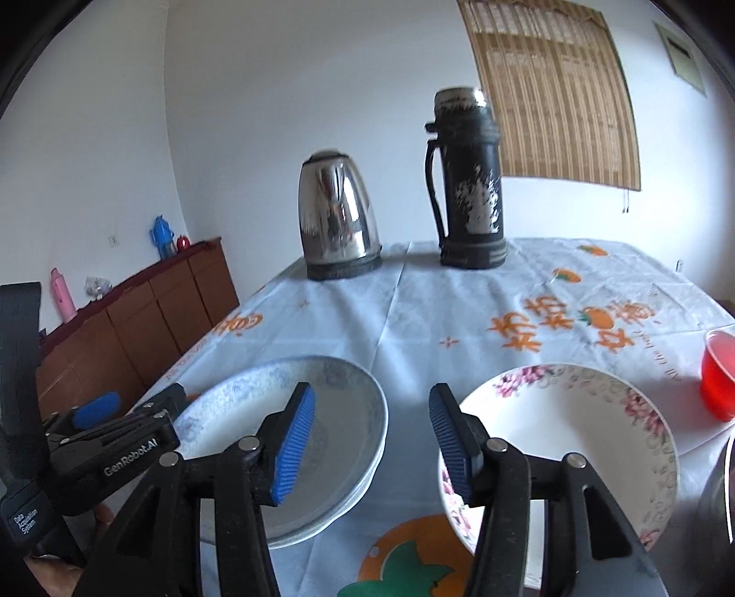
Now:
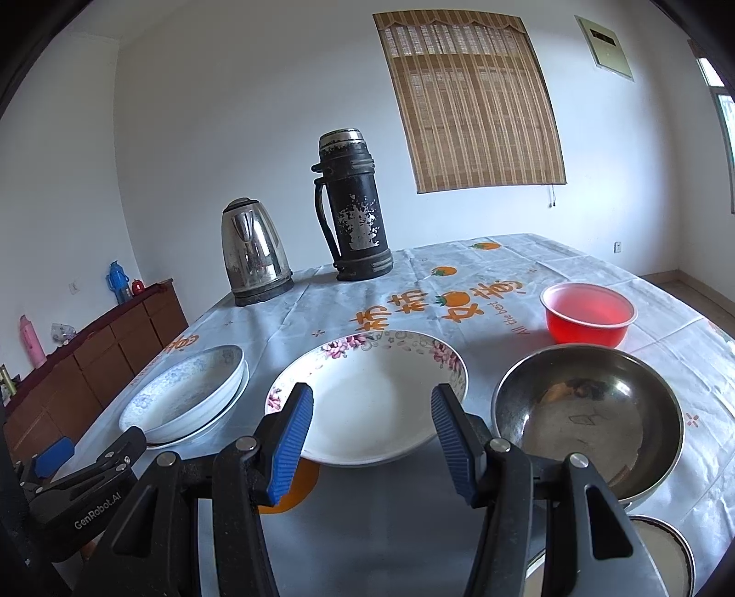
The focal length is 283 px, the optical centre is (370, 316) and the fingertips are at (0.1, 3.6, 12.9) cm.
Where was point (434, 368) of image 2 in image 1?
[626, 425]
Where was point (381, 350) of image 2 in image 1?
[559, 389]
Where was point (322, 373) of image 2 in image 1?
[493, 420]
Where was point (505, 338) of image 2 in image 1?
[663, 383]
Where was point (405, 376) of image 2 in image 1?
[594, 431]
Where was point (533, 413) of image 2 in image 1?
out of view
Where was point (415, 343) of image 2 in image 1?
[604, 387]
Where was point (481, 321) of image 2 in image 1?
[636, 355]
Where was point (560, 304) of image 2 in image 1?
[721, 357]
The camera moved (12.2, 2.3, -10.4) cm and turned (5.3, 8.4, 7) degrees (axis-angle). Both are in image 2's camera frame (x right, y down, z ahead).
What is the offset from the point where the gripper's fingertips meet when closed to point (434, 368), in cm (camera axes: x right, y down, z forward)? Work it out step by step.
In image 1: (626, 425)
Lens distortion: too large to triangulate
Depth by eye ≈ 26.0 cm
Right of the camera ≈ 6.0 cm
Down from the camera ≈ 5.0 cm
From the fingertips = (right, down, depth) − fingertips = (6.0, 5.0, 26.0) − (0.1, 3.6, 12.9) = (5.9, 1.4, 13.1) cm
Would closing now pinch that exact spot? no
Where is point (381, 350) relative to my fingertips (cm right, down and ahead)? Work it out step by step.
In image 1: (559, 389)
Lens distortion: too large to triangulate
Depth by eye ≈ 30.6 cm
Right of the camera = (x − centre x) × depth / focal length = (381 − 370) × 30.6 / 283 = 1.2 cm
Down from the camera = (y − centre y) × depth / focal length = (350 − 316) × 30.6 / 283 = 3.7 cm
From the fingertips = (right, down, depth) − fingertips = (1.2, 3.7, 30.6) − (0.1, 3.6, 12.9) = (1.1, 0.1, 17.7) cm
Would closing now pinch that exact spot? no
